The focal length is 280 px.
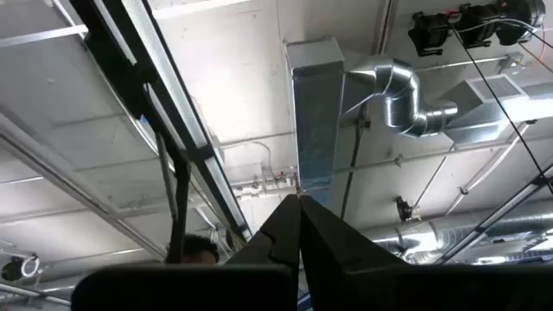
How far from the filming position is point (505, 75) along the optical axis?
186.3 centimetres

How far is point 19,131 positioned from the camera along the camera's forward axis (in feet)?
5.95

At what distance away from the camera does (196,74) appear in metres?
1.66

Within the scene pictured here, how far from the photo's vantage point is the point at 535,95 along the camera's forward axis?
1737 mm

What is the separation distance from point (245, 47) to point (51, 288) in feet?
12.22

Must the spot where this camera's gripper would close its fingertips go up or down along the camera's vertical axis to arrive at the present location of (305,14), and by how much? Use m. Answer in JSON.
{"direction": "up", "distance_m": 0.768}

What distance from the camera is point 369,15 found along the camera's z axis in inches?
59.60

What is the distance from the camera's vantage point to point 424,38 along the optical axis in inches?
61.55

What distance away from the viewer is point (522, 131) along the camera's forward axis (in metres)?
2.41

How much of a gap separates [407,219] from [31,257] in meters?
4.35

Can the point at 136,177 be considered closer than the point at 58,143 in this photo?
No

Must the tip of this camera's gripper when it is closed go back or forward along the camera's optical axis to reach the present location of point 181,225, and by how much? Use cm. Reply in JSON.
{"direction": "forward", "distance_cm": 79.1}

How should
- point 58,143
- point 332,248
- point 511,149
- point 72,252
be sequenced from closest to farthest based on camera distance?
point 332,248 → point 58,143 → point 511,149 → point 72,252

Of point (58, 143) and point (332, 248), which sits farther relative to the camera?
point (58, 143)

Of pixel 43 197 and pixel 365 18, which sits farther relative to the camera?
pixel 43 197

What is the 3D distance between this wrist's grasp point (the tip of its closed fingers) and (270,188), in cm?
276.1

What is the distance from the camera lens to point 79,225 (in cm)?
275.6

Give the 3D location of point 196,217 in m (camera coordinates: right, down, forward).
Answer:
(-0.843, 0.652, 3.046)

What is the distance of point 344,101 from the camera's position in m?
1.68

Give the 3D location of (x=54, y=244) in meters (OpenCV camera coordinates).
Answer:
(-2.315, 0.917, 2.935)

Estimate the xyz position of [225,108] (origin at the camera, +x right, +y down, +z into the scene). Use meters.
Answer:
(-0.324, -0.326, 1.884)

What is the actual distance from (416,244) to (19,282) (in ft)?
14.86

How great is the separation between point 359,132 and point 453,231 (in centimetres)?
215.0

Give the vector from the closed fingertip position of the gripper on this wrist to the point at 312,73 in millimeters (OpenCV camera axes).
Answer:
(191, -460, 1380)

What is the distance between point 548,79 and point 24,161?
360.9cm

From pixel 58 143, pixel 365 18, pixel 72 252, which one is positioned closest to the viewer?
pixel 365 18

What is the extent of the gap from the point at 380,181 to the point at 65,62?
2.74m
